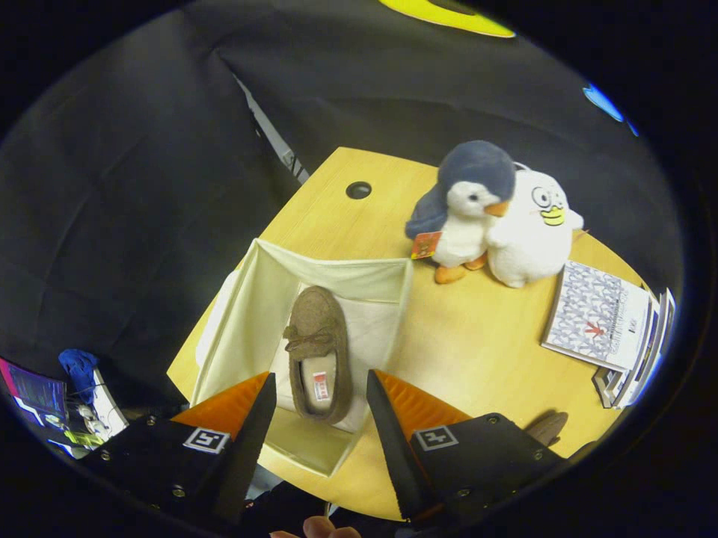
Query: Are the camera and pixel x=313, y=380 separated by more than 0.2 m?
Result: Yes.
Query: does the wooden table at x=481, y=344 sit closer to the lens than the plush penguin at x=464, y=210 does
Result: No.
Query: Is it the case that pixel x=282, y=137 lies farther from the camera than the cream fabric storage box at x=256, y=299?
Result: Yes.
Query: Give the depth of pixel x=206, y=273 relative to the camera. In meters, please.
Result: Its depth is about 0.837 m.
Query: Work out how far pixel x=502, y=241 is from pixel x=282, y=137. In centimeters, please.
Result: It comes to 89.0 cm.
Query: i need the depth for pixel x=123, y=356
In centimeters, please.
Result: 58.0 cm.
